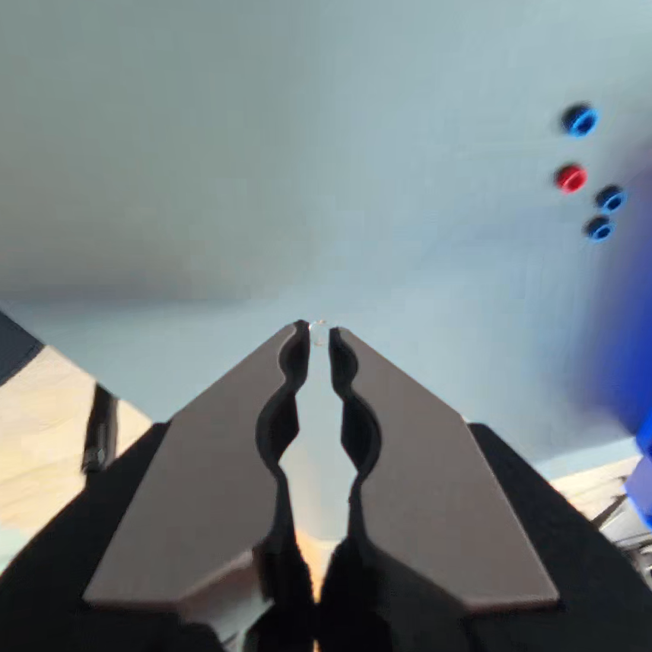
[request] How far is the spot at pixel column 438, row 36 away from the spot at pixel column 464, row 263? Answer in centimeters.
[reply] 7.2 cm
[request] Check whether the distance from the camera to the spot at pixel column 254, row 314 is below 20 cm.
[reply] yes
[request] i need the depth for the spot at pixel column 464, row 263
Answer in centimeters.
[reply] 17.0 cm
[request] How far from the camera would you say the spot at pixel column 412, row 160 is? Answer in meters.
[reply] 0.138 m
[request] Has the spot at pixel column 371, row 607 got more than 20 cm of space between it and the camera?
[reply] no
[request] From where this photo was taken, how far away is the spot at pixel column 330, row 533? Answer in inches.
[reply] 13.9 in
